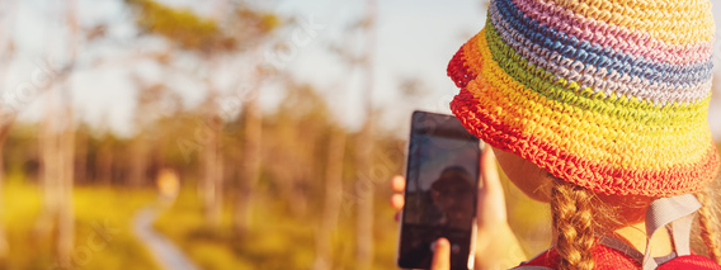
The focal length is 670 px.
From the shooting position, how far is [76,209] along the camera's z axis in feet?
102

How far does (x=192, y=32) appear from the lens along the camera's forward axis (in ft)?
47.1

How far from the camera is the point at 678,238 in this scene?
3.73 feet

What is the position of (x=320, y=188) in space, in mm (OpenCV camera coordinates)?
(-1507, 1979, 24572)

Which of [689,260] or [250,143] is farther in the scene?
[250,143]

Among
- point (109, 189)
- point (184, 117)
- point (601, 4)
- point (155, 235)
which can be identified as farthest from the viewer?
point (109, 189)

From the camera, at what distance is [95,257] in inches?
598

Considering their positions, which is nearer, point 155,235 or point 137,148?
point 155,235

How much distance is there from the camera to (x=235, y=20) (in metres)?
17.5

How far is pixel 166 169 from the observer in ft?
175

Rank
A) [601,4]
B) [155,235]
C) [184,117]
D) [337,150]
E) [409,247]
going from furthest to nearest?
[184,117] → [155,235] → [337,150] → [409,247] → [601,4]

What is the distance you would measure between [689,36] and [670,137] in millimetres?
163

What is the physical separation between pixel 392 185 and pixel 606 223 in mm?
625

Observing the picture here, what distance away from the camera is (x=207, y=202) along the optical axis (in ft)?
85.9

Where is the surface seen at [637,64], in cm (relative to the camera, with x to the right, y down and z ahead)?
(42, -11, 105)

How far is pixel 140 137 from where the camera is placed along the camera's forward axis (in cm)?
4865

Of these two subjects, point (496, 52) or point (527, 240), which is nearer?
point (496, 52)

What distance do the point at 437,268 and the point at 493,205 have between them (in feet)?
0.78

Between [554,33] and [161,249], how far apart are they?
785 inches

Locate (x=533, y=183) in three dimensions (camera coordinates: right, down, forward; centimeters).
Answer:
(30, 8, 116)

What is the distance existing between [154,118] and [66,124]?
26584mm

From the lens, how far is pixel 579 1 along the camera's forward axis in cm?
104

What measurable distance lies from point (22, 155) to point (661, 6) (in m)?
59.6
